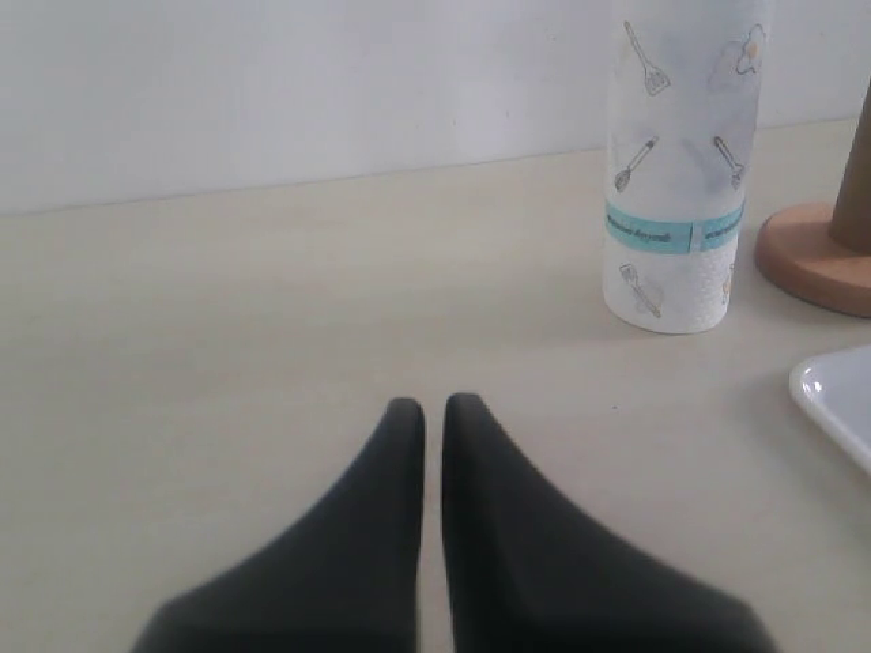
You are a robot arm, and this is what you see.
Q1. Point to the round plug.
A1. Round plug not found

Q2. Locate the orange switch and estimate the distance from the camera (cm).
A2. No orange switch in this image

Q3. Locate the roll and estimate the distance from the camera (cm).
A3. [681, 177], 37cm

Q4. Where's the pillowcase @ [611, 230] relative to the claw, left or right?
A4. Not in this picture

